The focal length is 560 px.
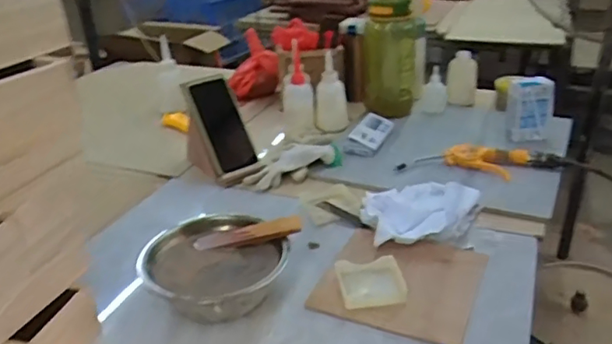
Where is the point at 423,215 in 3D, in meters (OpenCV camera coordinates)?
(0.167, 0.061, 0.792)

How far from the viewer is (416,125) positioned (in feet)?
3.756

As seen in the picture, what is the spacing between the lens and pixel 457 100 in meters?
1.392

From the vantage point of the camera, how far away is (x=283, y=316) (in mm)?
650

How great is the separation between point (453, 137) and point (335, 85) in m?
0.262

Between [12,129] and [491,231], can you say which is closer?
[12,129]

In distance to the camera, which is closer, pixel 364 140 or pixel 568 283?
pixel 364 140

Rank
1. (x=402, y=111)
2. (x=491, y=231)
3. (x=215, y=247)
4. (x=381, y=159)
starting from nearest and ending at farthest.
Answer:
1. (x=215, y=247)
2. (x=491, y=231)
3. (x=381, y=159)
4. (x=402, y=111)

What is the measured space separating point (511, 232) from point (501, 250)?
0.161 ft

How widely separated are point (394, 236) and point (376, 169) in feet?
0.805

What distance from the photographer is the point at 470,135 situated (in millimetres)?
1127

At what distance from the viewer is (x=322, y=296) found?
2.148ft

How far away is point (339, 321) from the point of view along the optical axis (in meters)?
0.630

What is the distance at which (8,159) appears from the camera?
19.11 inches

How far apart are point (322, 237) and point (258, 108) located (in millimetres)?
576

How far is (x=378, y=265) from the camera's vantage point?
704 mm

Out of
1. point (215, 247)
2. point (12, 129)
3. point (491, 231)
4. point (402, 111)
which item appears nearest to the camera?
point (12, 129)

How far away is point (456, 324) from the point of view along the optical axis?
61.8 centimetres

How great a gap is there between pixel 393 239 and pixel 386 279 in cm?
7.5

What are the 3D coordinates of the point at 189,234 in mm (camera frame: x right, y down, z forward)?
(-150, 81, 720)

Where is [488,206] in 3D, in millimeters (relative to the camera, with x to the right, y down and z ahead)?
(272, 52, 830)

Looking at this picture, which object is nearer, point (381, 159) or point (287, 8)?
point (381, 159)

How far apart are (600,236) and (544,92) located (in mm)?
1314
